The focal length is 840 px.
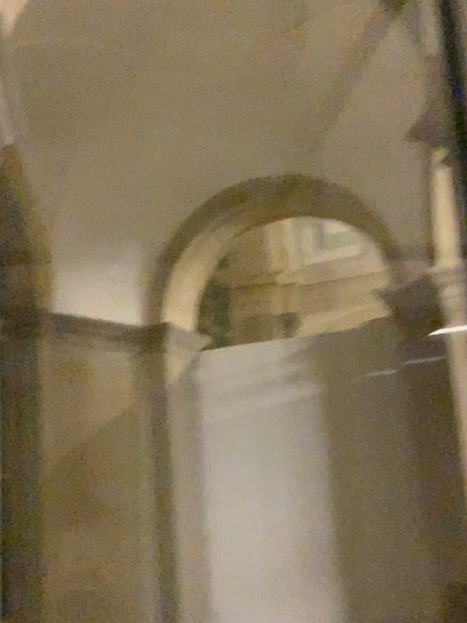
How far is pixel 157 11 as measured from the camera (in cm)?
450

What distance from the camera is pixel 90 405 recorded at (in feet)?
5.77

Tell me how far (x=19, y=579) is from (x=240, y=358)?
0.65m

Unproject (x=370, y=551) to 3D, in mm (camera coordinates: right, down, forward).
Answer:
(287, 503, 1740)

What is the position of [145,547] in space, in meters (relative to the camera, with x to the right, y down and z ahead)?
(-0.18, 0.49, 1.71)

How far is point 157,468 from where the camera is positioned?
175 cm

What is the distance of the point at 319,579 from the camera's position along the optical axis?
1733 millimetres

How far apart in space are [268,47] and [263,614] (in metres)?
3.77

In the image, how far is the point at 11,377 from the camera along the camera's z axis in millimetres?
2313

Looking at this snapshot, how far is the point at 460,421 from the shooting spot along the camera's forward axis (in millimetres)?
1808

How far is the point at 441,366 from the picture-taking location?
1846mm

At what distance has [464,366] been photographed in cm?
187

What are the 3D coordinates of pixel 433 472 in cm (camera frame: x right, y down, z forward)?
(43, 35, 179)

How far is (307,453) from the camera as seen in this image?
179 centimetres
